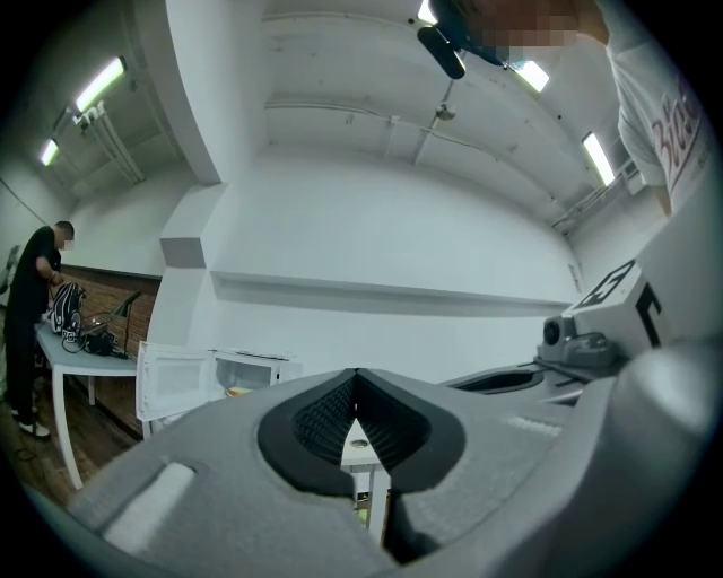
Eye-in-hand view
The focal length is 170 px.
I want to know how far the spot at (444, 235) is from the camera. About 1358 millimeters.
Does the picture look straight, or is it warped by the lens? Warped, like a fisheye view.
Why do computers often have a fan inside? A fan moves air over the hot parts to keep them from overheating.
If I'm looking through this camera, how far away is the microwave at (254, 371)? About 841 millimeters.
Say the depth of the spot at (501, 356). About 1199 millimeters.
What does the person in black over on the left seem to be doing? Standing at a table, perhaps handling a bag.
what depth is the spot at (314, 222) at About 1178 millimeters.
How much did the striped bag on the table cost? Can't tell from the photo.
